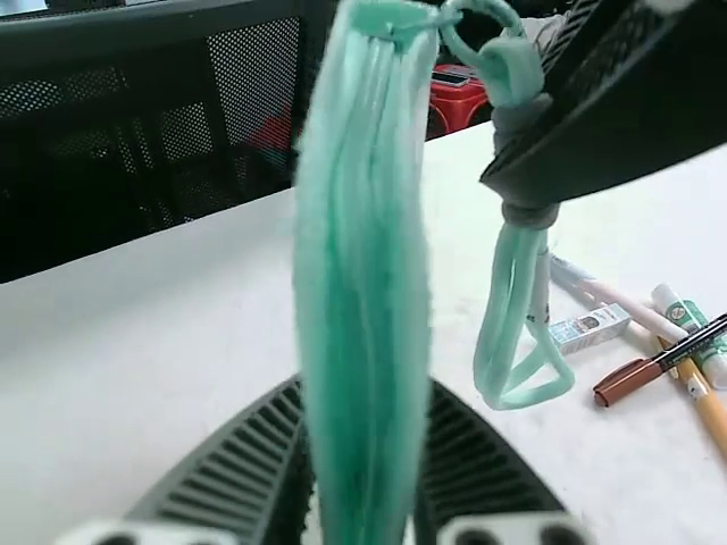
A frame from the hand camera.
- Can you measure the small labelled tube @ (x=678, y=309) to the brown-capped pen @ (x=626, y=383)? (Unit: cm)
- 8.0 cm
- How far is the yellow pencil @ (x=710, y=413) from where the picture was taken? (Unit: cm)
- 28.7 cm
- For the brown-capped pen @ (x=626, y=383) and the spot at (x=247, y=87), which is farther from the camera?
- the spot at (x=247, y=87)
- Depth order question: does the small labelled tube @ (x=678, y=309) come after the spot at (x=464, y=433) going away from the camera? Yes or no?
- yes
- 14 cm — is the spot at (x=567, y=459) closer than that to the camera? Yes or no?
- no
